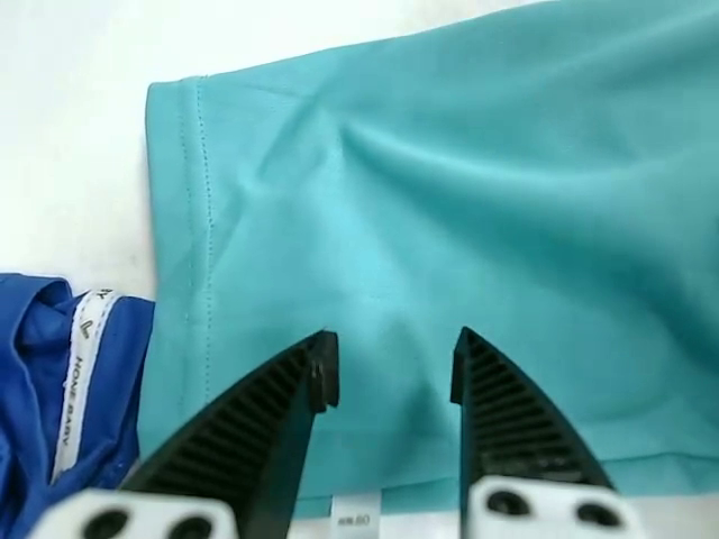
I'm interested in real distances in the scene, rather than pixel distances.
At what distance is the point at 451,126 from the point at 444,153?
1.0cm

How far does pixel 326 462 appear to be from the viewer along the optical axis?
0.492 feet

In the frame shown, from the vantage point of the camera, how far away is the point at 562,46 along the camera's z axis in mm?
171

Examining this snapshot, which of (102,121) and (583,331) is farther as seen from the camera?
(102,121)

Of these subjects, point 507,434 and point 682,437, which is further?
point 682,437

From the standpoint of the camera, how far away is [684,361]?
0.14 meters

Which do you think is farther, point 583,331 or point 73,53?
point 73,53

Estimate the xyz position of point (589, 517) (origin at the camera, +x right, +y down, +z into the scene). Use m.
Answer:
(0.032, 0.034, 0.070)

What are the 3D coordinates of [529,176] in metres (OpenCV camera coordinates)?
(0.053, -0.029, 0.159)

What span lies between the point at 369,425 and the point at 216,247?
0.08 m

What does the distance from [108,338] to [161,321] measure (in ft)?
0.06

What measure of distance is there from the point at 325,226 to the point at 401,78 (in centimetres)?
6.0

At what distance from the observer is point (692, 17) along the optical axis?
0.16 metres

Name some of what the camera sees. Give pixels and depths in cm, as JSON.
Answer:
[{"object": "teal shirt", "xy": [473, 191], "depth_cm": 16.1}]

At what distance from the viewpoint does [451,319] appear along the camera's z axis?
0.16 metres

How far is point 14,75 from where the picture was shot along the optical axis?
0.744 feet

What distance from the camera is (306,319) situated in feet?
0.53

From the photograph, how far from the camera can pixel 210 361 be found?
15.9cm
